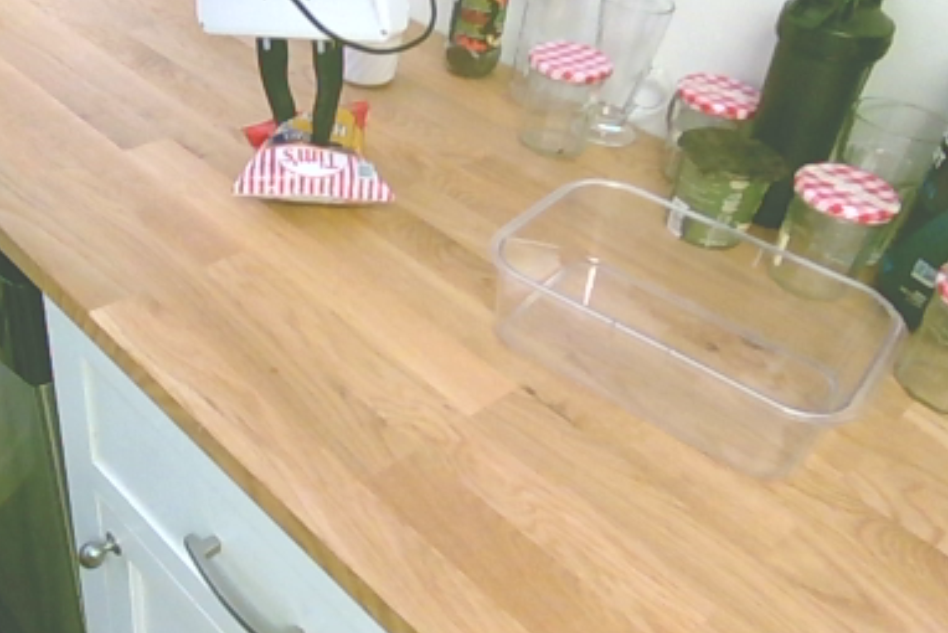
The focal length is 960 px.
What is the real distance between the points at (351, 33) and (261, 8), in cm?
9.1
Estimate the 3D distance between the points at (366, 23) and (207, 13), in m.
0.166
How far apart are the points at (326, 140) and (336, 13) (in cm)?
11.4
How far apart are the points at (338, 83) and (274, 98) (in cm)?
6.4
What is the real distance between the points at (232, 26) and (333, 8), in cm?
11.0
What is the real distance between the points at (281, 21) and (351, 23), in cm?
7.0
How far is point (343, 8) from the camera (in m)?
0.795
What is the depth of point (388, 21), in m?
0.781
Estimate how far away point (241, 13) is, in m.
0.847
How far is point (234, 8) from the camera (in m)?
0.850
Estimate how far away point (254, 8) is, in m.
0.839
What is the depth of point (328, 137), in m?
0.867
